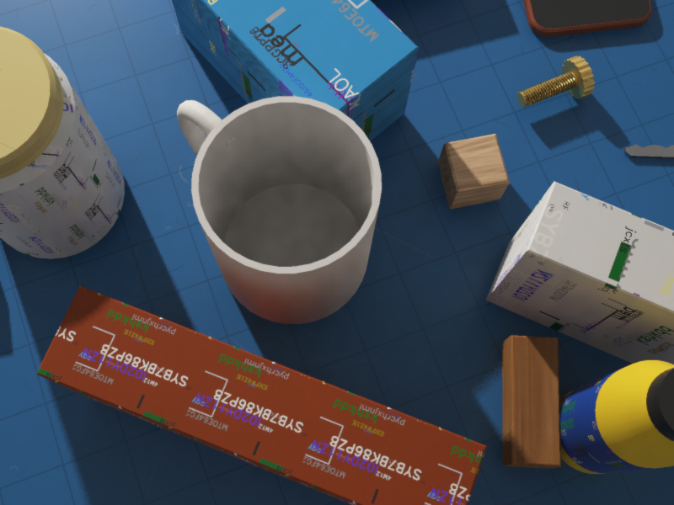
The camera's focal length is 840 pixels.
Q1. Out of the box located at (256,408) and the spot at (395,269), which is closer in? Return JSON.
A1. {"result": "box located at (256,408)"}

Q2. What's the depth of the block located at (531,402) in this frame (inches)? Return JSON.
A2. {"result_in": 16.7}

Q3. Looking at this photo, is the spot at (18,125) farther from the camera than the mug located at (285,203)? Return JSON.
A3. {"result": false}

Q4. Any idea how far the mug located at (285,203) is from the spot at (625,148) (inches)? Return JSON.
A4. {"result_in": 7.8}

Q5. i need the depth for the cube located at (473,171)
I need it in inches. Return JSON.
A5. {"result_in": 17.8}

